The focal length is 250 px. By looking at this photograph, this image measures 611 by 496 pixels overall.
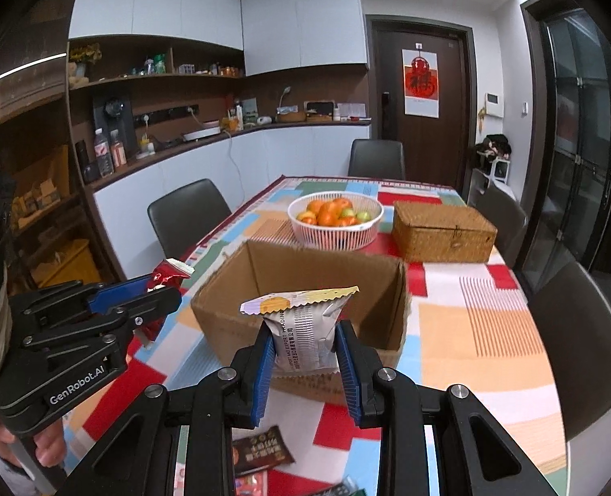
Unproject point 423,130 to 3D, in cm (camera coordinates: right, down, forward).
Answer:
(111.4, -113.7, 199.5)

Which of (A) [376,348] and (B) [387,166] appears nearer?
(A) [376,348]

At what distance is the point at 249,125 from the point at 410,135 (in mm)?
1485

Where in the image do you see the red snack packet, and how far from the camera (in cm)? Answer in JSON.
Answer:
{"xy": [165, 279], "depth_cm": 14.4}

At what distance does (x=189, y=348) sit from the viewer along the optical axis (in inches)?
14.83

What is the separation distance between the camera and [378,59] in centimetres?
175.7

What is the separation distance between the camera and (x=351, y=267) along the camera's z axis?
330 mm

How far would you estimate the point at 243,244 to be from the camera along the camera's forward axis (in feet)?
1.194

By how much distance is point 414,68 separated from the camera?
1694mm

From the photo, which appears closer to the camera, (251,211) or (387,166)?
(251,211)

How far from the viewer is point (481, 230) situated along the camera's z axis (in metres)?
0.481

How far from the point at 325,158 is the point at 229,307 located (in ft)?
6.052

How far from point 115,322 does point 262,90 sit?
98.95 inches

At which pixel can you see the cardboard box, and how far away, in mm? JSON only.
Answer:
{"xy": [230, 305], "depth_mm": 340}

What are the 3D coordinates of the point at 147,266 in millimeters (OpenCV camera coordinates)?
(-773, 82, 1044)

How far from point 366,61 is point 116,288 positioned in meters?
2.036

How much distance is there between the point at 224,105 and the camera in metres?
2.023

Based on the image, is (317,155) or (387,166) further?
(317,155)

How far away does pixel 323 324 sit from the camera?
0.103 meters

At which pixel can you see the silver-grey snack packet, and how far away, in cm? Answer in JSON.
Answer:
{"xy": [302, 329], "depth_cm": 10.1}
